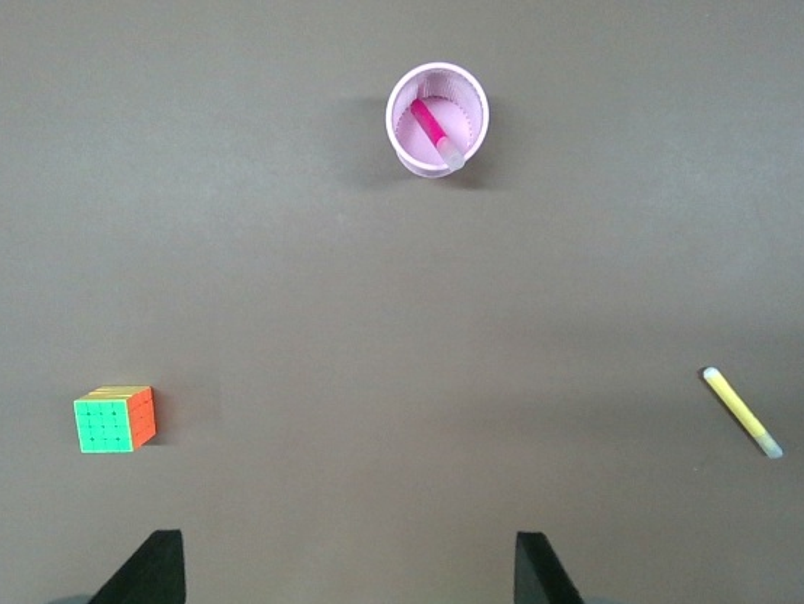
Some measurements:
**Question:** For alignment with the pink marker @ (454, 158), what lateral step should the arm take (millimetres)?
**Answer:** Right 69 millimetres

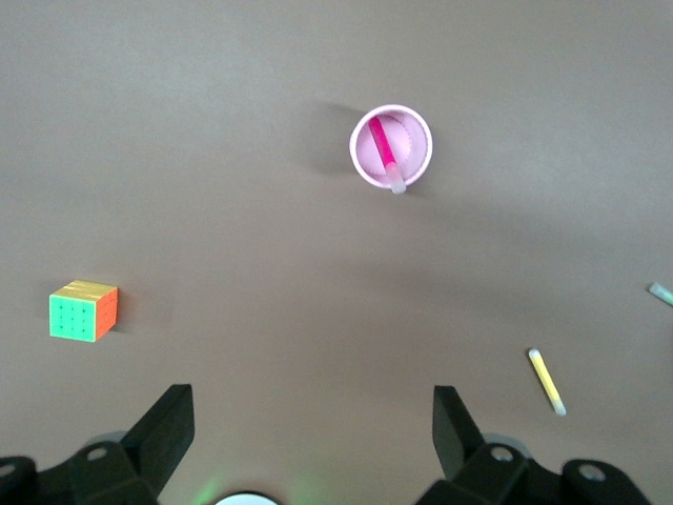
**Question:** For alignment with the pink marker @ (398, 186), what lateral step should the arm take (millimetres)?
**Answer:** Right 74 millimetres

